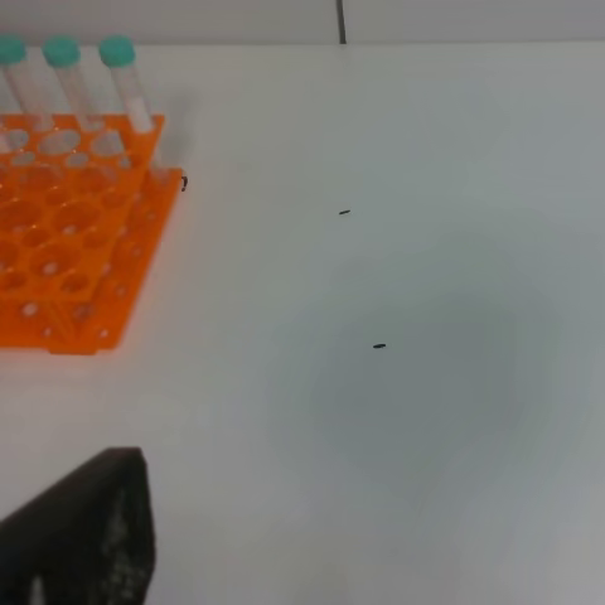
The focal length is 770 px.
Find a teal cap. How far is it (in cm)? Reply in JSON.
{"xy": [63, 53], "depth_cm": 49.0}
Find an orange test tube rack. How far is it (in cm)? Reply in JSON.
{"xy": [85, 211], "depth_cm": 49.1}
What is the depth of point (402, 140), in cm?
60.2
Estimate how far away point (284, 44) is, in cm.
69.2
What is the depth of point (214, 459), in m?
0.424
